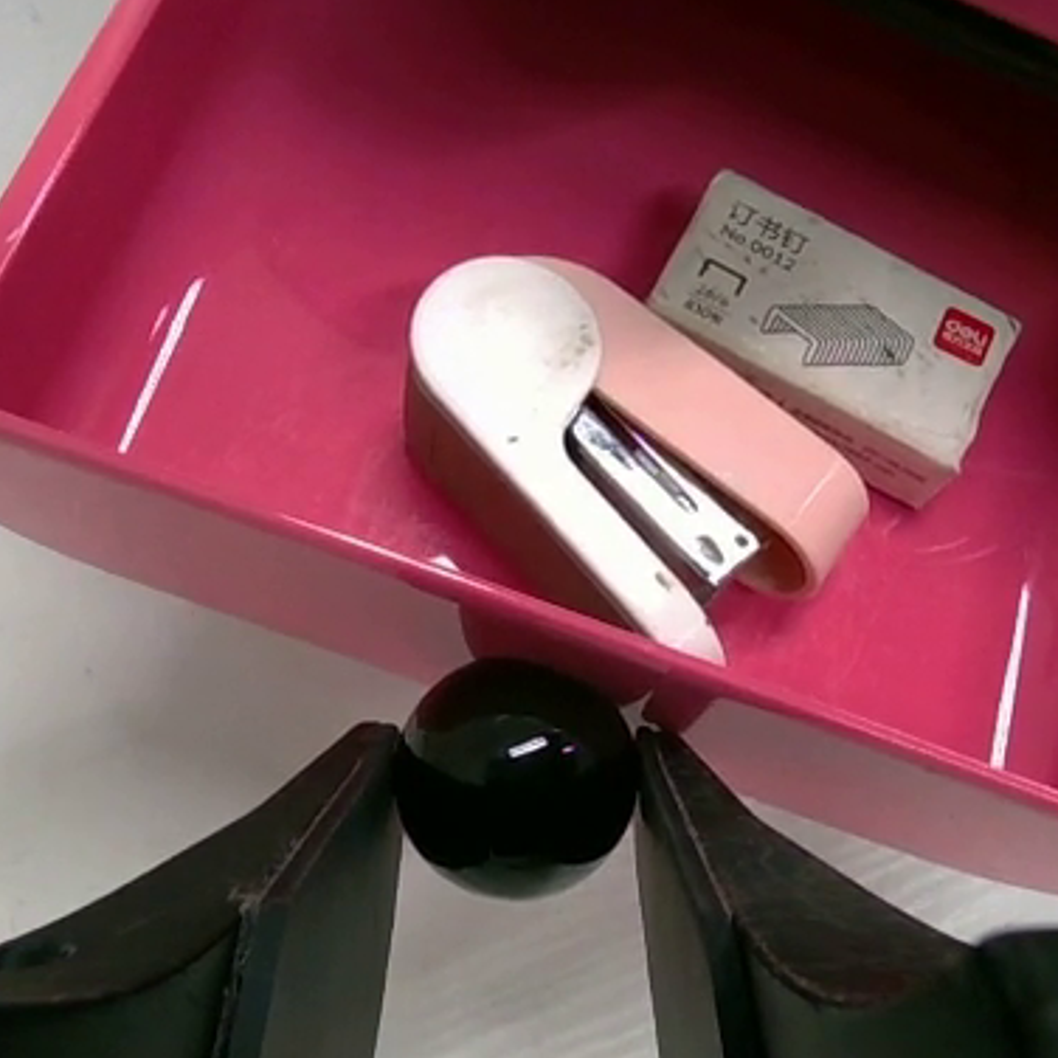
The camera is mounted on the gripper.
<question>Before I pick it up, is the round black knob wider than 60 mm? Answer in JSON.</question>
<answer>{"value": false}</answer>
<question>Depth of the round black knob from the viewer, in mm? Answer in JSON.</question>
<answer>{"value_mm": 122}</answer>
